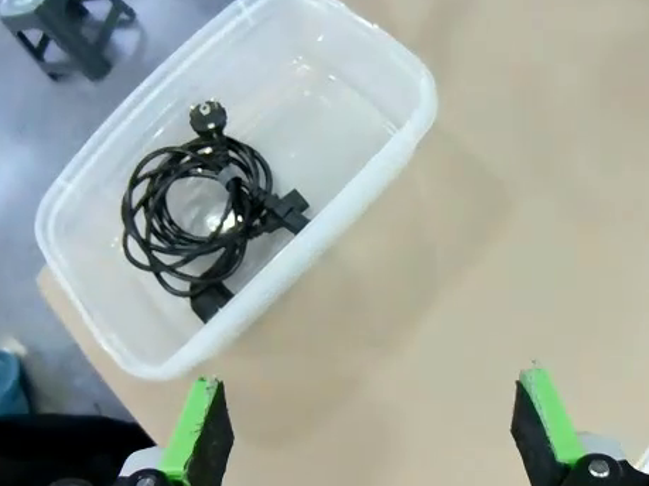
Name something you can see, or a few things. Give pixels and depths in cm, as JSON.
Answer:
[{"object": "table", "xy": [601, 117], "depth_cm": 45.6}]

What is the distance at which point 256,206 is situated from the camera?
1.497ft

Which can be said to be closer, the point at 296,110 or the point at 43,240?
the point at 43,240

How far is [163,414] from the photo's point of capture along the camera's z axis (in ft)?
1.54

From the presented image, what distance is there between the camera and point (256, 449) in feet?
1.46

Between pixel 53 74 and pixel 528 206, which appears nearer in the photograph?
pixel 528 206

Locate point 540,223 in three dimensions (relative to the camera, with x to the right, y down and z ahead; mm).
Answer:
(199, -18, 445)

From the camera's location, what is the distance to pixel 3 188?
1717 mm

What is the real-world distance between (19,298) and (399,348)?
1.62 metres

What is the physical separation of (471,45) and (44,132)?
1.75 metres

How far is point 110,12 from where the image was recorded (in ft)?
5.35

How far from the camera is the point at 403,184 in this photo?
0.48m

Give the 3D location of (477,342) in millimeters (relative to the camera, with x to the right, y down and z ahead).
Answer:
(134, 88, 432)

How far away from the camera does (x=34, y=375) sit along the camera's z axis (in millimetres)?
1508

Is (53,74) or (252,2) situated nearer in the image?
(252,2)

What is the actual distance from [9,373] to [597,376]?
1.68 meters

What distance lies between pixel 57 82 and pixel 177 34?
1.788ft

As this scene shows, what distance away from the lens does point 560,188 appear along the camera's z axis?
44.8 cm
